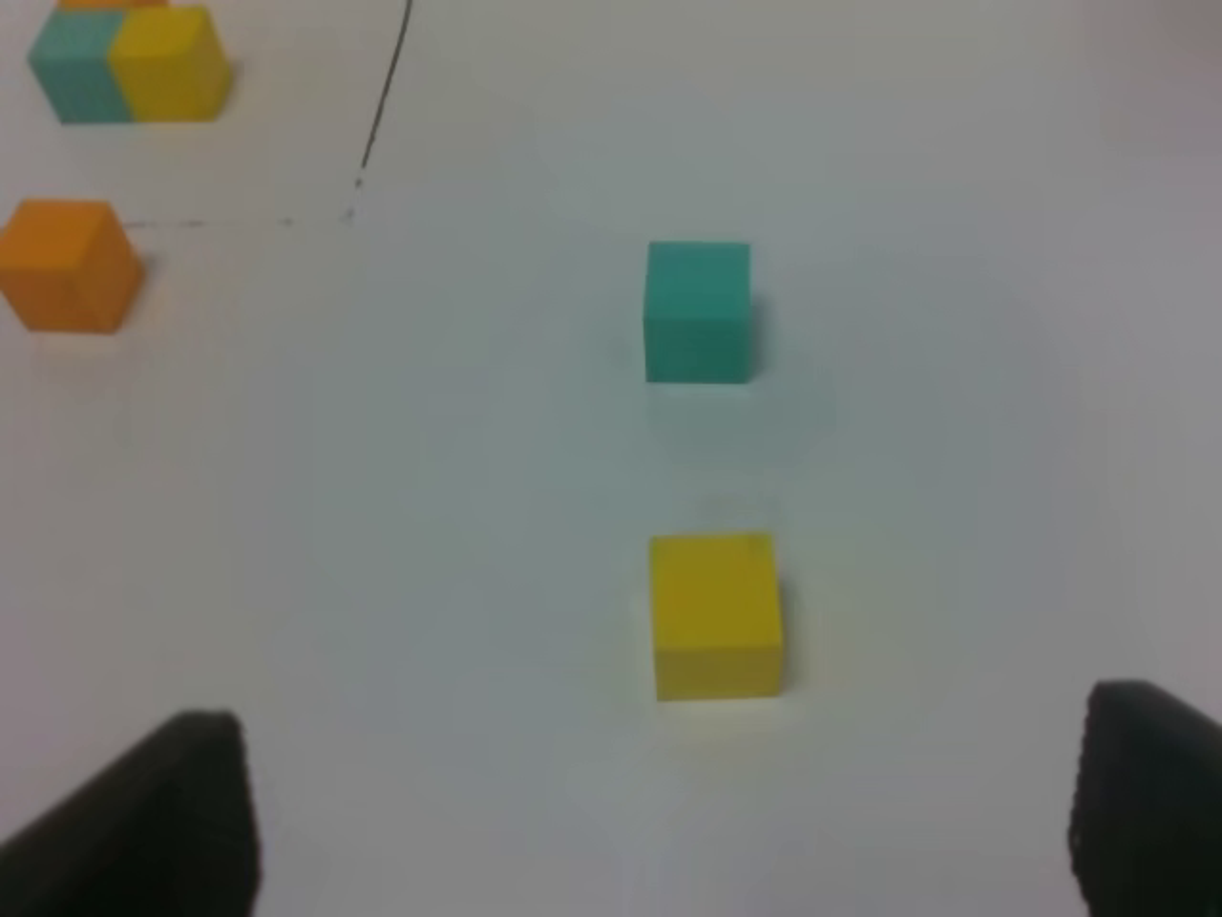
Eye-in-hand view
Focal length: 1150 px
### If you crop this photo a little at a time from the top edge, which of the orange cube located at [69, 266] or the yellow cube located at [718, 635] gets cut off first?
The orange cube

### Which piece, left or right, would the orange cube located at [69, 266] land in if the picture were sliced top to bottom at a point between the yellow cube located at [718, 635] and the orange cube located at [69, 266]?
Left

### If a robot told to pick up whichever of the orange cube located at [69, 266] or the yellow cube located at [718, 635] is on the right grabbed the wrong one, which did it grab?
The orange cube

### In OpenGL-style texture coordinates with v = 0 at the bottom of the image, which has the greater v, the yellow cube located at [718, 635] or the teal cube located at [697, 285]?
The teal cube

